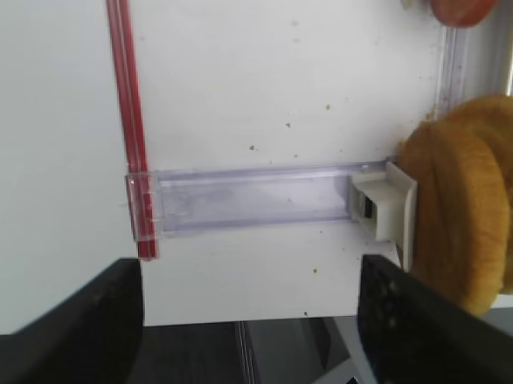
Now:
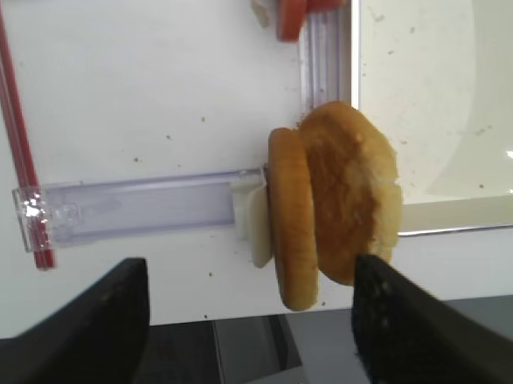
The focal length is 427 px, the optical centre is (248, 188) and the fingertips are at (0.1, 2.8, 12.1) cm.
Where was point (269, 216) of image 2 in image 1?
[418, 217]
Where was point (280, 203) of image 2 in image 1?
[469, 208]
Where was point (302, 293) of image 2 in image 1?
[482, 305]
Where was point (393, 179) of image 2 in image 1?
out of view
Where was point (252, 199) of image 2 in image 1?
[410, 198]
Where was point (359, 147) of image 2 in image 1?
out of view
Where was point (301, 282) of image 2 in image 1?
[485, 294]
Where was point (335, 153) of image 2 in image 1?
[504, 152]
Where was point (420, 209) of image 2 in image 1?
out of view
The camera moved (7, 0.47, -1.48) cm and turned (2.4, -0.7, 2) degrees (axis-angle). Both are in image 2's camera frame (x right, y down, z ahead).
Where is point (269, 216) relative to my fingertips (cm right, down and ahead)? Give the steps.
Same point in image 1: (418, 217)
Lens distortion: small
Without the rotation = (418, 217) rotated by (-2.4, 0.7, -2) degrees = (426, 229)
Shift in x = 426 - 269 = 157 px
Pixels from centre = 426 - 248 = 178 px
Depth = (focal length × move right - pixels from centre × move ahead) / shift = (427 × 7 - 178 × (-1.48)) / 157 = (2989 - (-263.44)) / 157 = 3252.44 / 157 = 20.7 cm
Right of the camera = (x - centre x) × depth / focal length = (269 - 248) × 20.7 / 427 = 1.0 cm
Down from the camera = (y - centre y) × depth / focal length = (216 - 188) × 20.7 / 427 = 1.4 cm
Offset = (right, down, depth) - fingertips = (1.0, 1.4, 20.7) - (0.1, 2.8, 12.1) = (0.9, -1.4, 8.6) cm
If I closed now, would that point be between the fingertips? no
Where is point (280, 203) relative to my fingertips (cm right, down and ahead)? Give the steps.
Same point in image 1: (469, 208)
Lens distortion: small
Without the rotation = (469, 208) rotated by (-2.4, 0.7, -2) degrees = (477, 218)
Shift in x = 477 - 280 = 197 px
Pixels from centre = 477 - 248 = 229 px
Depth = (focal length × move right - pixels from centre × move ahead) / shift = (427 × 7 - 229 × (-1.48)) / 197 = (2989 - (-338.92)) / 197 = 3327.92 / 197 = 16.9 cm
Right of the camera = (x - centre x) × depth / focal length = (280 - 248) × 16.9 / 427 = 1.3 cm
Down from the camera = (y - centre y) × depth / focal length = (203 - 188) × 16.9 / 427 = 0.6 cm
Offset = (right, down, depth) - fingertips = (1.3, 0.6, 16.9) - (0.1, 2.8, 12.1) = (1.2, -2.2, 4.8) cm
If I closed now, would that point be between the fingertips? no
